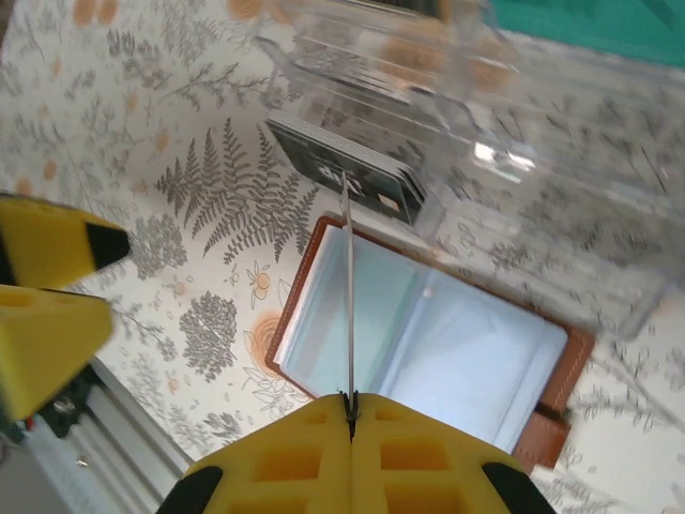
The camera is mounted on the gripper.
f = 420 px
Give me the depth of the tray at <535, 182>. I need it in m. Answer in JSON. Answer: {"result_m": 0.202}
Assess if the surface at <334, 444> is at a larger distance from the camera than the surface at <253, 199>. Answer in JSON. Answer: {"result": false}
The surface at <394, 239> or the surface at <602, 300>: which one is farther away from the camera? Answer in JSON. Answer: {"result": "surface at <394, 239>"}
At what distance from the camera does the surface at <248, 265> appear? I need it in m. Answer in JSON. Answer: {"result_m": 0.285}
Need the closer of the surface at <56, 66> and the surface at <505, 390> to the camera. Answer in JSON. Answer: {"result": "surface at <505, 390>"}
